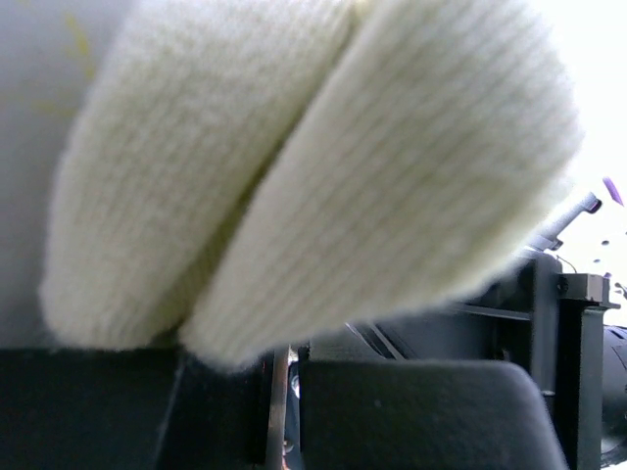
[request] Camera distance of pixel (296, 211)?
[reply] 0.050 m.
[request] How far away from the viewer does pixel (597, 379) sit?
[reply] 0.130 m.
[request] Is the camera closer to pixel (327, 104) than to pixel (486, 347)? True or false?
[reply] True.
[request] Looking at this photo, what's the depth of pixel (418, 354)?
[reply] 0.135 m.
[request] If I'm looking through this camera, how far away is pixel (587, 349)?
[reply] 0.129 m.
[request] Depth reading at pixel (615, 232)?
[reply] 0.335 m.
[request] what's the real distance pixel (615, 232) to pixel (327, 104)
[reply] 0.392 m.
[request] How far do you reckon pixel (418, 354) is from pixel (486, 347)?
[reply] 0.028 m.
